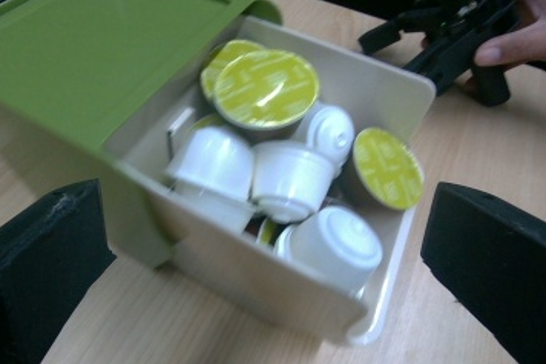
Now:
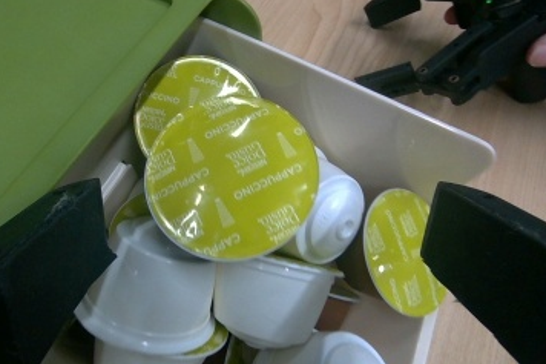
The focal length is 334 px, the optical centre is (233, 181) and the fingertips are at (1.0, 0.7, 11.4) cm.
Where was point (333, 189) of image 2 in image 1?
[331, 113]
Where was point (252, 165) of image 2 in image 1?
[278, 81]
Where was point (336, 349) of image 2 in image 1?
[334, 212]
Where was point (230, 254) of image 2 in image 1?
[266, 123]
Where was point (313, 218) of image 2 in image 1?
[319, 128]
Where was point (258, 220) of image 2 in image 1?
[282, 108]
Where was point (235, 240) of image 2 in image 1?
[269, 117]
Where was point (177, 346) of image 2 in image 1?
[234, 193]
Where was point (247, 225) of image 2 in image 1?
[276, 110]
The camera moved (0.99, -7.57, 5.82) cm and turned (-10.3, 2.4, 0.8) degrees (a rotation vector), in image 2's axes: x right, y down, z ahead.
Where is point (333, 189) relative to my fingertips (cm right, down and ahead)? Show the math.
In image 1: (331, 113)
Lens distortion: small
Without the rotation = (331, 113) rotated by (10.3, -2.4, -0.8) degrees = (319, 47)
Disparity in y = 47 - 189 = -142 px
Pixels from centre = 47 - 181 = -134 px
Depth = (focal length * move down - pixels from centre * move ahead) / disparity = (334 * (-7.57) - (-134) * 5.82) / (-142) = (-2528.38 - (-779.88)) / (-142) = -1748.5 / (-142) = 12.3 cm
Right of the camera = (x - centre x) * depth / focal length = (333 - 233) * 12.3 / 334 = 3.7 cm
Down from the camera = (y - centre y) * depth / focal length = (189 - 181) * 12.3 / 334 = 0.3 cm
From the fingertips = (right, down, depth) - fingertips = (3.7, 0.3, 12.3) - (1.0, 0.7, 11.4) = (2.7, -0.4, 0.9) cm
Between the fingers? maybe
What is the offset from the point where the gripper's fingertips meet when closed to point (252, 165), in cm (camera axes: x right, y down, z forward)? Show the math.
In image 1: (278, 81)
Lens distortion: small
Without the rotation = (278, 81) rotated by (10.3, -2.4, -0.8) degrees = (265, 11)
Disparity in y = 11 - 165 = -154 px
Pixels from centre = 11 - 181 = -170 px
Depth = (focal length * move down - pixels from centre * move ahead) / disparity = (334 * (-7.57) - (-170) * 5.82) / (-154) = (-2528.38 - (-989.4)) / (-154) = -1538.98 / (-154) = 10.0 cm
Right of the camera = (x - centre x) * depth / focal length = (252 - 233) * 10.0 / 334 = 0.6 cm
Down from the camera = (y - centre y) * depth / focal length = (165 - 181) * 10.0 / 334 = -0.5 cm
From the fingertips = (right, down, depth) - fingertips = (0.6, -0.5, 10.0) - (1.0, 0.7, 11.4) = (-0.4, -1.2, -1.4) cm
Between the fingers? maybe
